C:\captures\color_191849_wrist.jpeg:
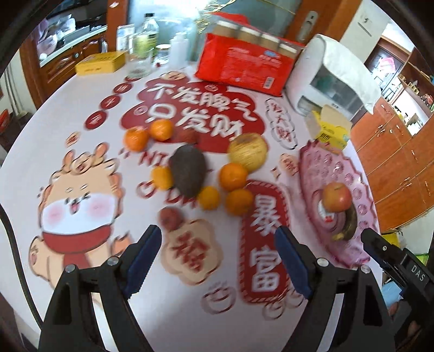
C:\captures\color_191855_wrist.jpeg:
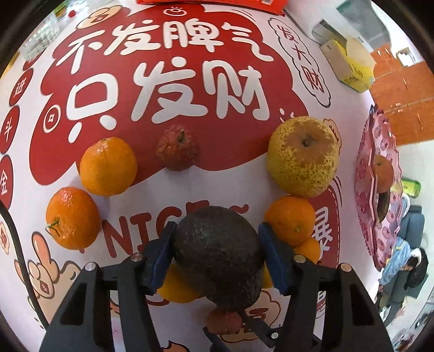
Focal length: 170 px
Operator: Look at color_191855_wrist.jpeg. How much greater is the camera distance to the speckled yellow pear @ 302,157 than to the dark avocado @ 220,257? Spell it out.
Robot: twenty-seven millimetres
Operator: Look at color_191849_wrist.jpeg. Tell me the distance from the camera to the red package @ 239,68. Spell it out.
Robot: three hundred eighty-seven millimetres
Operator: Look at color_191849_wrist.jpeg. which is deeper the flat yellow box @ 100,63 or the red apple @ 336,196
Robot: the flat yellow box
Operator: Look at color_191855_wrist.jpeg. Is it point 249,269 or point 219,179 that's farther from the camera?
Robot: point 219,179
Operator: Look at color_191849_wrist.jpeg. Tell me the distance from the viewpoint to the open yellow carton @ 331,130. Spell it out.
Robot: three hundred eighty-nine millimetres
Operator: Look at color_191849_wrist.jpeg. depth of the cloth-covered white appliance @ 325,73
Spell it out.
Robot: three hundred twenty-three millimetres
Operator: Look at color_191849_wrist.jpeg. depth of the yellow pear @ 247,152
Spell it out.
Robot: two hundred fifty-four millimetres
